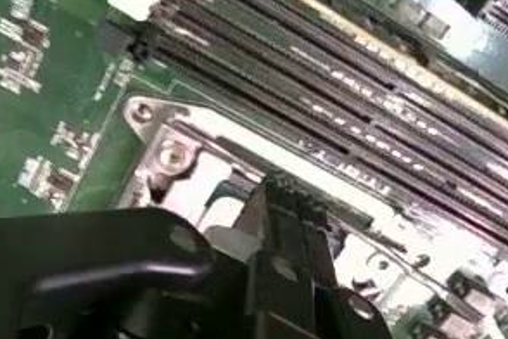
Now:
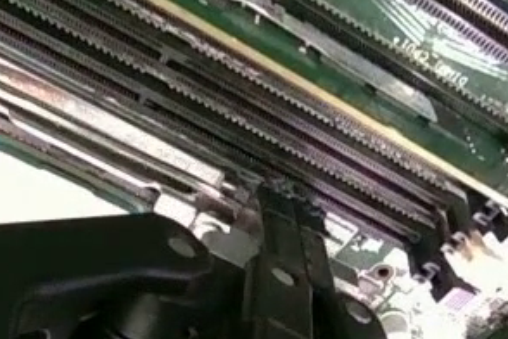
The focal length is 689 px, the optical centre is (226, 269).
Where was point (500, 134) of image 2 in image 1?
out of view
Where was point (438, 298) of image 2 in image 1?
out of view
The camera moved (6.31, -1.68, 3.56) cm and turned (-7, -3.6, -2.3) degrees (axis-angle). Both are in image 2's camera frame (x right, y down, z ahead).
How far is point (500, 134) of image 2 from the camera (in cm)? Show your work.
In image 1: out of view, so can't triangulate
Depth ≈ 13.9 cm
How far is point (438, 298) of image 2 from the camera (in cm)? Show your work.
In image 1: out of view, so can't triangulate
Depth ≈ 15.2 cm
